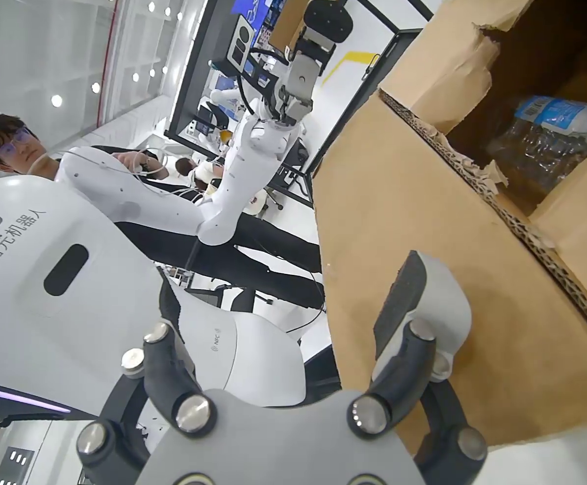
**I want to know how far point (300, 428) is from the camera. Roughly is fine. Tell me briefly.**
Point (300, 428) has a depth from the camera of 61 mm.

**how far away is point (456, 295) from the camera in this shot
Roughly is fine. Tell me briefly.**
The camera depth at point (456, 295) is 85 mm.

**Who's farther from the camera here, point (548, 390) or point (488, 347)? Use a full sentence.**
In this photo, of point (548, 390) and point (488, 347), the more distant one is point (488, 347).

**Straight-line distance, point (488, 347) to point (459, 223)? Roughly is fine. Tell me briefly.**
Point (488, 347) and point (459, 223) sit about 63 mm from each other.

**Point (459, 223) is how far from the camera? Roughly is fine. Tell me briefly.**
Point (459, 223) appears at a camera distance of 130 mm.

**Say the depth of point (548, 148). Roughly is fine. Tell me briefly.**
Measured from the camera, point (548, 148) is 184 mm away.

